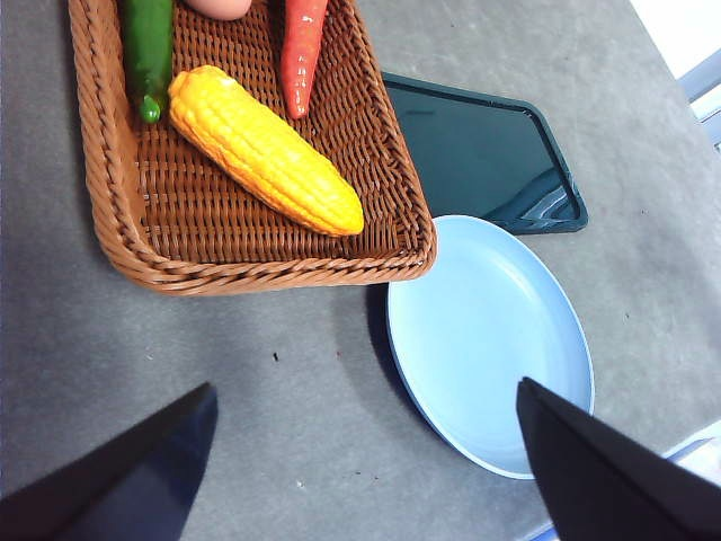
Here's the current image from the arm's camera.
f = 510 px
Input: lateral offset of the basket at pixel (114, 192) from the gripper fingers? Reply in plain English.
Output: Something like 4.6 inches left.
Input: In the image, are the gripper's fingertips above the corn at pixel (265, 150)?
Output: No.
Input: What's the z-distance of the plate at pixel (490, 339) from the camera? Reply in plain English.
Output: 16.2 inches.
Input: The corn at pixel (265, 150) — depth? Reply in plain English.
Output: About 11.9 inches from the camera.
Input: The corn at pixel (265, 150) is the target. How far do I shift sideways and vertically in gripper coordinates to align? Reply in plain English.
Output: To center the corn at pixel (265, 150) on the tool axis, the gripper moves 2.5 inches left and 1.3 inches up.
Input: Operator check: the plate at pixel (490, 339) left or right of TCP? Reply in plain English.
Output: Right, I think.
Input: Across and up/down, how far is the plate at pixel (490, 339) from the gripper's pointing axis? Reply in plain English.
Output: Move the gripper 3.8 inches right and 4.9 inches down.
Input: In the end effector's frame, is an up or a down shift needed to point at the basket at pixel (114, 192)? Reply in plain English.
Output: It's up in the gripper's frame.
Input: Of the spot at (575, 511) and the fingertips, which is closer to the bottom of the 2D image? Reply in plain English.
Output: The spot at (575, 511) is nearer the bottom of the 2D image than the fingertips.
